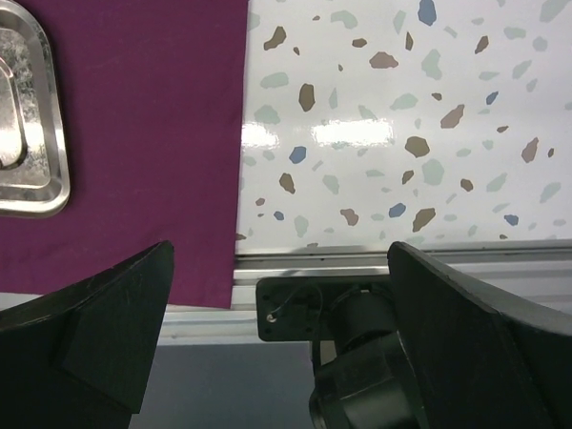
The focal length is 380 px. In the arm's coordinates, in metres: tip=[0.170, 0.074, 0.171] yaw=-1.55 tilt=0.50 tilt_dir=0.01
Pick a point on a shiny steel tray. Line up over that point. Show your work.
Shiny steel tray: at (19, 154)
Going straight down, the gripper lands at: (282, 153)
Offset right in the image ≈ -0.209 m
Offset up in the image ≈ 0.001 m
Image right, in the arm's axes = (cos(yaw), sin(yaw)) = (cos(-1.55), sin(-1.55)) = (0.021, -1.000)
Image up, in the arm's axes = (-sin(yaw), cos(yaw)) = (1.000, 0.021)
Move = offset right × image right + offset up × image up = -0.209 × (0.021, -1.000) + 0.001 × (1.000, 0.021) = (-0.003, 0.209) m
New position = tip + move = (0.170, 0.074) + (-0.003, 0.209) = (0.167, 0.283) m
Distance to move = √((-0.003)² + 0.209²) = 0.209 m
Lined up already (within 0.02 m)? 0.209 ≥ 0.02, so no
